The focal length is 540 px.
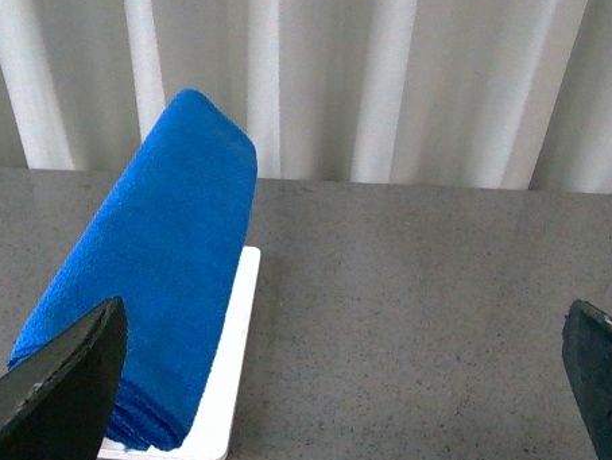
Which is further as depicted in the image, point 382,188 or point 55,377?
point 382,188

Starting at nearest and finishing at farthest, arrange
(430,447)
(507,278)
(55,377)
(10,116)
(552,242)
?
1. (55,377)
2. (430,447)
3. (507,278)
4. (552,242)
5. (10,116)

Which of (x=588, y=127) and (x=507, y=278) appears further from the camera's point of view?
(x=588, y=127)

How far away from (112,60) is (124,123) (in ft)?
0.28

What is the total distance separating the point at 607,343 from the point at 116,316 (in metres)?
0.08

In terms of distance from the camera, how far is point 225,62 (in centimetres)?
64.8

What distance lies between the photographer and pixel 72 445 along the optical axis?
0.268 ft

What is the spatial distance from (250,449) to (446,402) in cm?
15.8

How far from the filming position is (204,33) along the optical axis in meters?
0.62

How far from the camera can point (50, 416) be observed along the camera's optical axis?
0.07 metres

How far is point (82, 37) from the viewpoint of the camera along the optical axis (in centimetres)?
62.7

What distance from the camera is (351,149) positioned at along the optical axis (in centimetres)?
71.0

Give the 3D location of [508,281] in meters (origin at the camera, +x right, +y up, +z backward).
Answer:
(0.209, -0.052, -0.563)

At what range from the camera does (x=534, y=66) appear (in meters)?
0.62

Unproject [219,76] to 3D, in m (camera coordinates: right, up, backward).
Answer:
(-0.108, 0.191, -0.658)

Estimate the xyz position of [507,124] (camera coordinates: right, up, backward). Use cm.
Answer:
(25.3, 13.2, -67.7)

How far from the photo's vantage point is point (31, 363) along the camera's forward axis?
0.08 meters

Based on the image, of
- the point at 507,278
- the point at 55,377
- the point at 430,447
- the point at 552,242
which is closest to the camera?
the point at 55,377

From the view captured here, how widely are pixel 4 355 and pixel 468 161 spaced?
587 mm

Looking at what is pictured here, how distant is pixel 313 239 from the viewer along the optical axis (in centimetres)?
60.6

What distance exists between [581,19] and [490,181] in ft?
0.73

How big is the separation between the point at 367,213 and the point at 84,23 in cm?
40.8

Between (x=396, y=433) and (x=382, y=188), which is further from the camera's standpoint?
(x=382, y=188)
